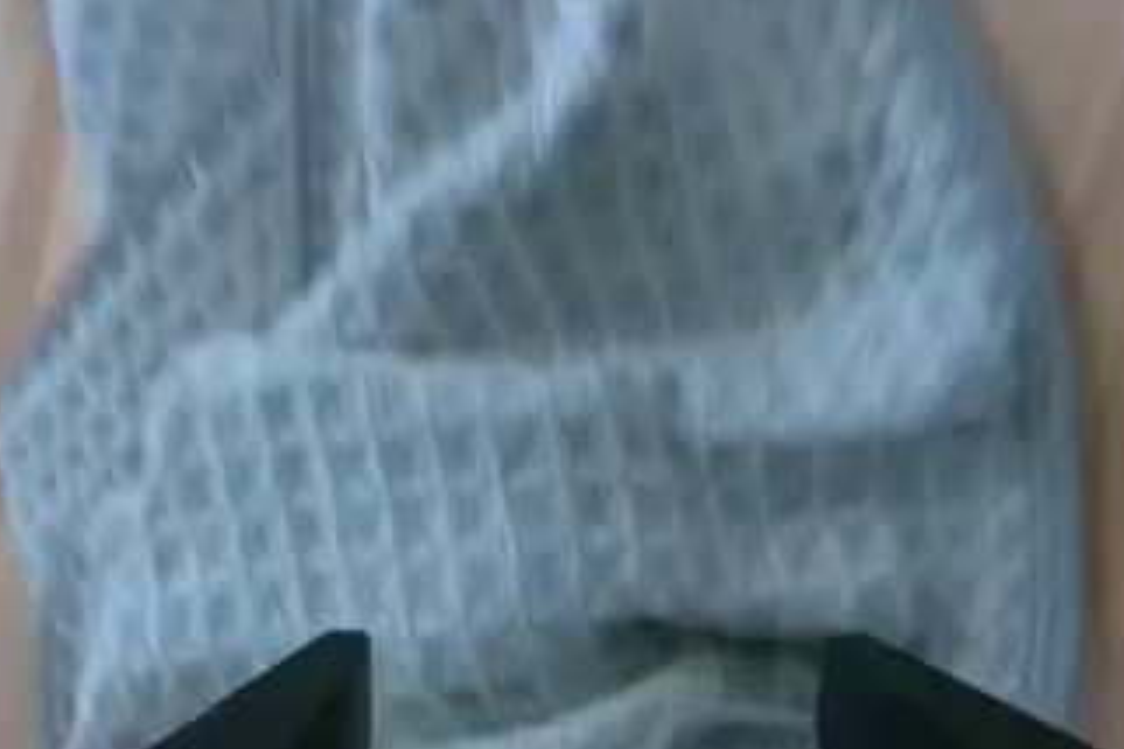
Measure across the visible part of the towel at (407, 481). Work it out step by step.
Actual span ≈ 15.2 cm
Endpoints: (5, 481), (1073, 481)
Span in the image = 1073 − 5 = 1068 px
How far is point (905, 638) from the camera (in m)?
0.138
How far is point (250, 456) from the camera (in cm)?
15.2
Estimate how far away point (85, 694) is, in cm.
16.2
